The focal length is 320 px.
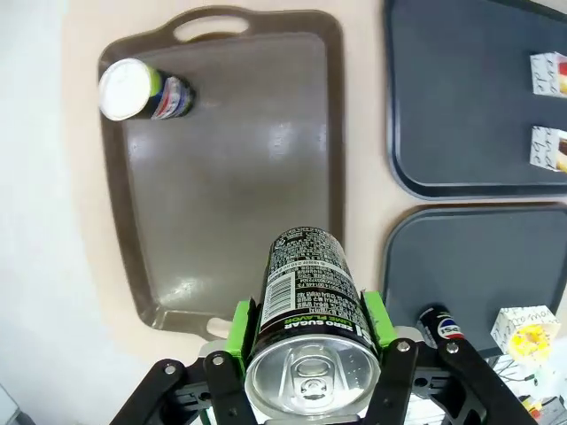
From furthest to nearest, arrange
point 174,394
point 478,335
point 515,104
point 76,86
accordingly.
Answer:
1. point 478,335
2. point 76,86
3. point 515,104
4. point 174,394

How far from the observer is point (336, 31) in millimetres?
293

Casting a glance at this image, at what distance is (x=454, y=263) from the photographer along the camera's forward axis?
0.383 metres

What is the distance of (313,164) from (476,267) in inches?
10.48

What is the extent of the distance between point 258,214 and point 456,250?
0.852 feet

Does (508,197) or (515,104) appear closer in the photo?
(515,104)

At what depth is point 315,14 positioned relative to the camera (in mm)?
285

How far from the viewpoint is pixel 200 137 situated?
35.5 centimetres

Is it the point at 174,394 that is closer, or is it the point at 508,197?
the point at 174,394

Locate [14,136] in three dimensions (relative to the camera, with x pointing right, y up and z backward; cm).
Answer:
(-43.5, 13.0, -37.7)

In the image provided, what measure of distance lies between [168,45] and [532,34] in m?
0.456

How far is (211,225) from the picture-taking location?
38.9 cm

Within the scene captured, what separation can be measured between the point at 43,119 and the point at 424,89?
0.513 meters

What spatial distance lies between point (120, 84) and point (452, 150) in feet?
1.155

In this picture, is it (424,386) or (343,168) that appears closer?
(424,386)

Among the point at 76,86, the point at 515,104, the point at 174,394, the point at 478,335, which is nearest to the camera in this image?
the point at 174,394

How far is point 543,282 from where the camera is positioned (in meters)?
0.381

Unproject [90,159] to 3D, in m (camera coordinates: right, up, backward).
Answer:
(-0.260, 0.077, -0.376)

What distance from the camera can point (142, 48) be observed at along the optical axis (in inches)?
12.50

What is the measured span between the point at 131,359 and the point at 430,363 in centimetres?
55.4

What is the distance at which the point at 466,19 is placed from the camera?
282 millimetres

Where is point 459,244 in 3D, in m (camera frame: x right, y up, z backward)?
(0.228, -0.036, -0.374)

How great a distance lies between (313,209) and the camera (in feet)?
1.222
